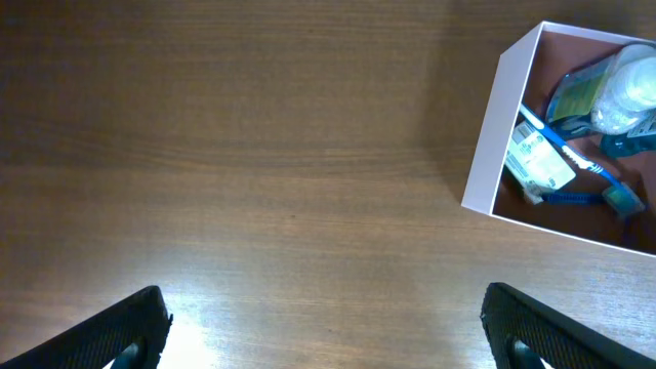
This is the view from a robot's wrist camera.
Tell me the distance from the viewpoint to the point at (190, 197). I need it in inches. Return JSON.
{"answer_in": 17.8}
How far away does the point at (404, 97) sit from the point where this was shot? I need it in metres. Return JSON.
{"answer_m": 0.418}
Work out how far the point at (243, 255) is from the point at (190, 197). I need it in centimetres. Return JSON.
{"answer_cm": 10.8}
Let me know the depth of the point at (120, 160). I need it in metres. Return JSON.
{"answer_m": 0.461}
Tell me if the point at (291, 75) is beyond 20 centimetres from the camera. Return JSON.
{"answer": true}
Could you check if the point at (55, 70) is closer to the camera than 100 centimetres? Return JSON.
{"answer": true}
